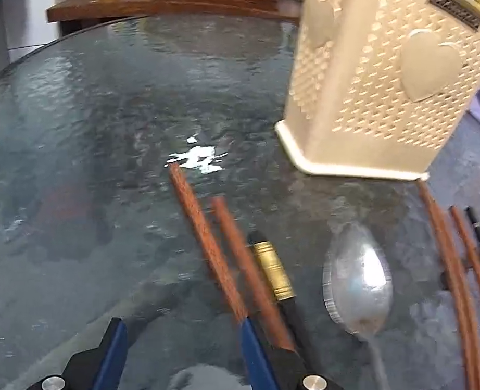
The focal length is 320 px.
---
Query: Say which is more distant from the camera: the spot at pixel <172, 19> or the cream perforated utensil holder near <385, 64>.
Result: spot at pixel <172, 19>
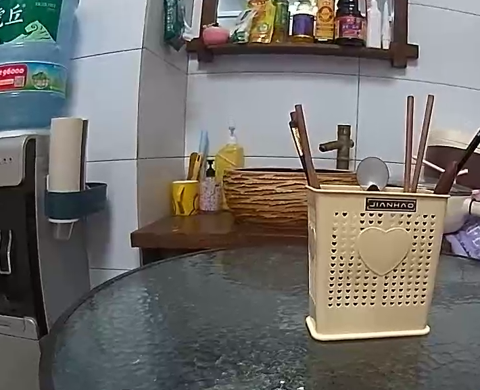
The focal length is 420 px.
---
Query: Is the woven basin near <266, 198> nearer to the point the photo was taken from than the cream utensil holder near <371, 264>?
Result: no
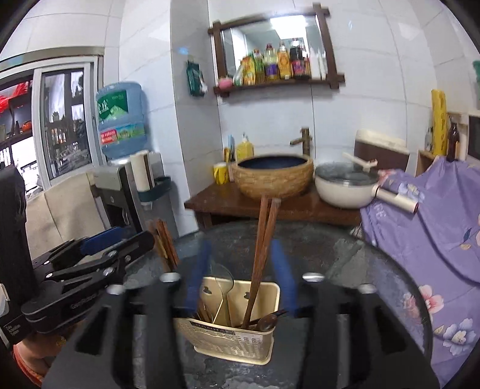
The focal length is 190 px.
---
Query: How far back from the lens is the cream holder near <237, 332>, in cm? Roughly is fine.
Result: 15
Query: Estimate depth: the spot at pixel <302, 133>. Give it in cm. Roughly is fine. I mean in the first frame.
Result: 22
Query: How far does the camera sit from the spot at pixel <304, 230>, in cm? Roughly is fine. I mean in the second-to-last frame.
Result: 101
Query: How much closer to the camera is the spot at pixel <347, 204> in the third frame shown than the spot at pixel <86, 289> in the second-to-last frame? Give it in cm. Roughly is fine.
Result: 50
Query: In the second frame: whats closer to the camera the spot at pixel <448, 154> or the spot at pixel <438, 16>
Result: spot at pixel <448, 154>
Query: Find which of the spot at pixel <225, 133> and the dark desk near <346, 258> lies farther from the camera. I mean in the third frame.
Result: spot at pixel <225, 133>
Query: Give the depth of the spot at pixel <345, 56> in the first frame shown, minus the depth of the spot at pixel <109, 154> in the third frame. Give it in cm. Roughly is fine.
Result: -61
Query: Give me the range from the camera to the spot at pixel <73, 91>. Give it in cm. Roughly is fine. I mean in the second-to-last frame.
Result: 109
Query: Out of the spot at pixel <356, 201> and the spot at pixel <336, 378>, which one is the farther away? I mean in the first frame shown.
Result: spot at pixel <356, 201>
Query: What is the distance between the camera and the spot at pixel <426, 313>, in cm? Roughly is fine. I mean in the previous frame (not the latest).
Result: 40
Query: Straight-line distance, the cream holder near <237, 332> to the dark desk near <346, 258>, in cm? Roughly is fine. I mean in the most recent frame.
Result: 38
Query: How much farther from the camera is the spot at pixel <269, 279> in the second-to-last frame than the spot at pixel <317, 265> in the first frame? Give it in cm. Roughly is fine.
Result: 45
